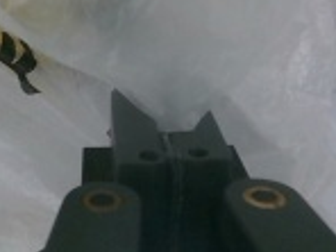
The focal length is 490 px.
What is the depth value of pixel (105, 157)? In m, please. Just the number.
0.090
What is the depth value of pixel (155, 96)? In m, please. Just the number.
0.129
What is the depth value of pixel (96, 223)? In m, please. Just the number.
0.067
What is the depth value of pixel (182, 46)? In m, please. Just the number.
0.134
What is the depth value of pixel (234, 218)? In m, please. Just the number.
0.070
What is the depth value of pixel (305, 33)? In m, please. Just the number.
0.133
